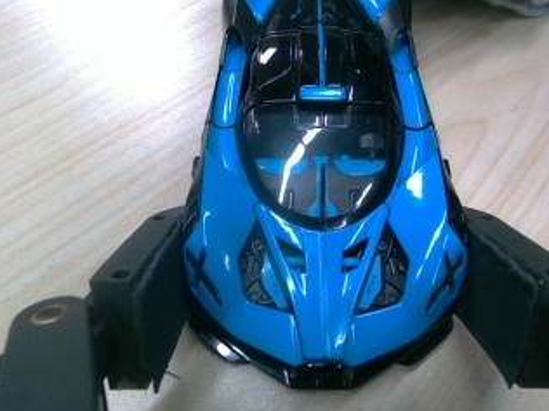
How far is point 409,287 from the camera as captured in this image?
73mm

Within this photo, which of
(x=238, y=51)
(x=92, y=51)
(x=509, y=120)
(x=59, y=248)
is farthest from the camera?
(x=92, y=51)

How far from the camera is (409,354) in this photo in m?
0.073

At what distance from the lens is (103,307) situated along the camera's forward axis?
63mm

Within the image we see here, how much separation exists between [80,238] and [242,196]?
0.066 metres

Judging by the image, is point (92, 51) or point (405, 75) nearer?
point (405, 75)

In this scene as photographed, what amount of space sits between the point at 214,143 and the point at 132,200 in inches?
2.07

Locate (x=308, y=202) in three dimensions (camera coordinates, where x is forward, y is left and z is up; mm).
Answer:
(76, -7, 1)

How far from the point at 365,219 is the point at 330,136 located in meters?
0.019

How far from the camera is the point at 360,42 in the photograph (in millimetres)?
86

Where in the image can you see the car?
(322, 196)

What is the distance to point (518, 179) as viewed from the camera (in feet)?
0.409

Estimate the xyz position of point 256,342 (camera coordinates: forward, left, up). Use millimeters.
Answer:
(72, 3, -26)

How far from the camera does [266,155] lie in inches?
3.12

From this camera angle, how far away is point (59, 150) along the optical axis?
134 mm

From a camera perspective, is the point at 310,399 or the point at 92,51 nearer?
the point at 310,399

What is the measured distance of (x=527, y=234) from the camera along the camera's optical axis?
11.4 centimetres

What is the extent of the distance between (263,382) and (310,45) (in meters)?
0.082
